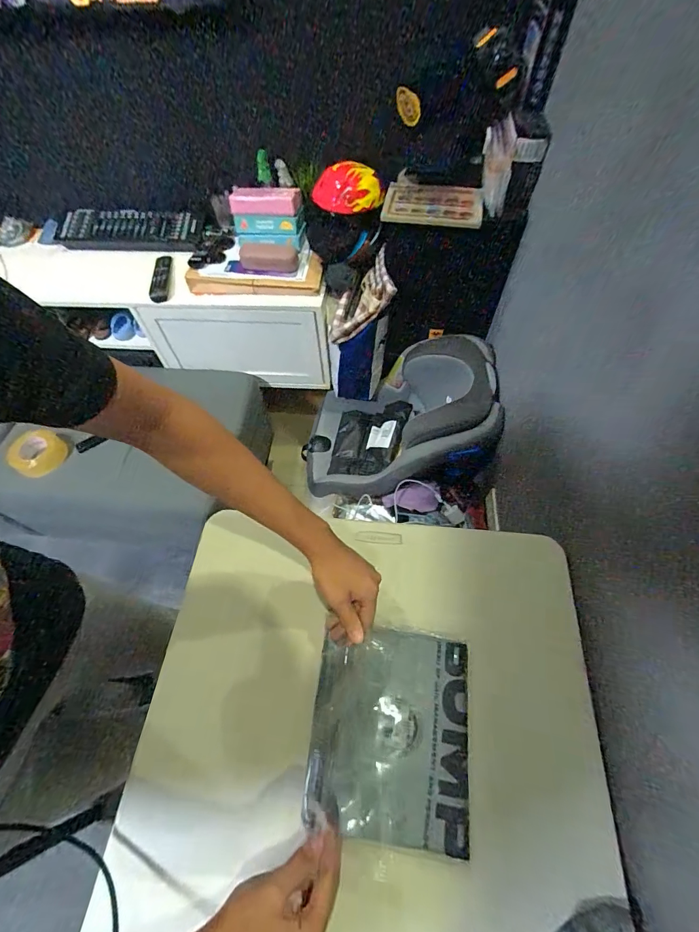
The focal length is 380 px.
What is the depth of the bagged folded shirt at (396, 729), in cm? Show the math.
Opposite edges: (385, 629), (385, 845)
Actual span ≈ 26.9 cm
Apparent span = 845 - 629 = 216 px
Distance = focal length * actual span / apparent span = 380 * 26.9 / 216 = 47.3 cm
